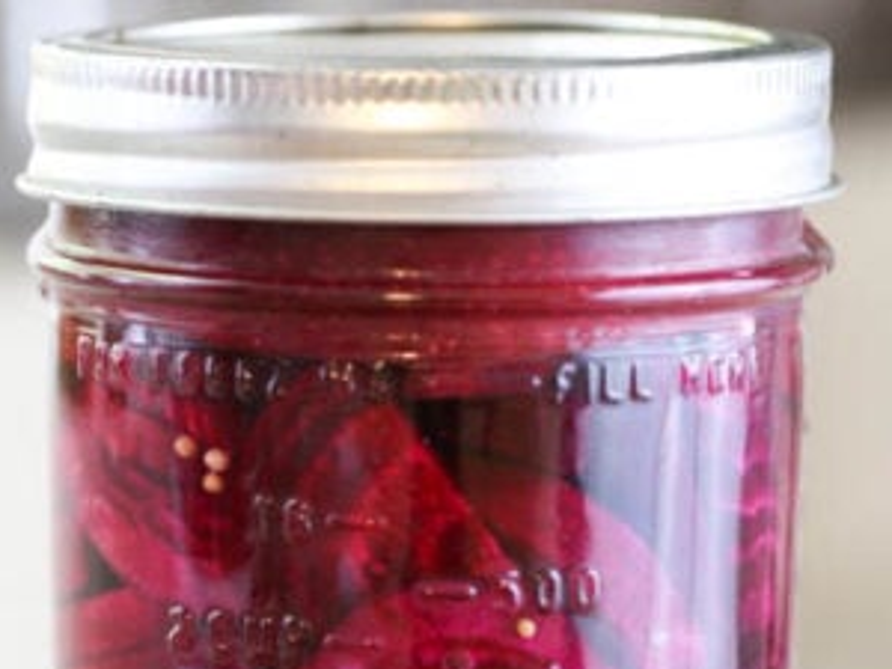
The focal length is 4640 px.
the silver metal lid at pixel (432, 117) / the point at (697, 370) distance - 1.8in.
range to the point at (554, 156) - 20.3in.
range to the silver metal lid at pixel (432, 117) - 20.2in.
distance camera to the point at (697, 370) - 21.1in.
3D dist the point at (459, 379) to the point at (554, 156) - 1.1in.
